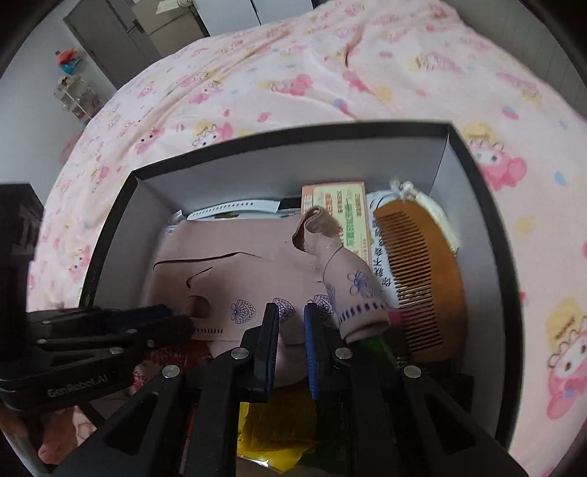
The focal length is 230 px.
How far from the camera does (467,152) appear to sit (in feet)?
0.331

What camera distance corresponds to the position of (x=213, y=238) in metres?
0.183

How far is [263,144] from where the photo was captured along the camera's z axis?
156mm

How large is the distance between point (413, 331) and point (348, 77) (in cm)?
34.7

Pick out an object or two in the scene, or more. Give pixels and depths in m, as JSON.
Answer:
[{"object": "pink cloth", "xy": [256, 278], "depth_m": 0.154}, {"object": "box", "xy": [473, 205], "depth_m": 0.105}]

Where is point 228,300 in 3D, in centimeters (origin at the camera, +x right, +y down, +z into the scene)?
(-4.5, 3.6, 15.5)

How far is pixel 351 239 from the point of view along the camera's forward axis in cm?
16.1

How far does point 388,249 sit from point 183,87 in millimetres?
627

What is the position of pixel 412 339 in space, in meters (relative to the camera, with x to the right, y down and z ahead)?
(0.079, 0.058, 0.122)

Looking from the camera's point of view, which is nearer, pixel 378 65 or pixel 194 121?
pixel 378 65

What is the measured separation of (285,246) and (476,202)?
0.132m

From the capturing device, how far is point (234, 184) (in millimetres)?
197

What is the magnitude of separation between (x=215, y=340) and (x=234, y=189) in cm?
13.5

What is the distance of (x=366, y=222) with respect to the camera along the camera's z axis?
16.4 centimetres

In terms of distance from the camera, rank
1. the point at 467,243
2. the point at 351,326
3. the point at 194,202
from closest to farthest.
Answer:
1. the point at 351,326
2. the point at 467,243
3. the point at 194,202

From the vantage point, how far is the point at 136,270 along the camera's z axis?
0.643ft

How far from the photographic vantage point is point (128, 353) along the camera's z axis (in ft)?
0.269

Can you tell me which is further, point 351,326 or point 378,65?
point 378,65
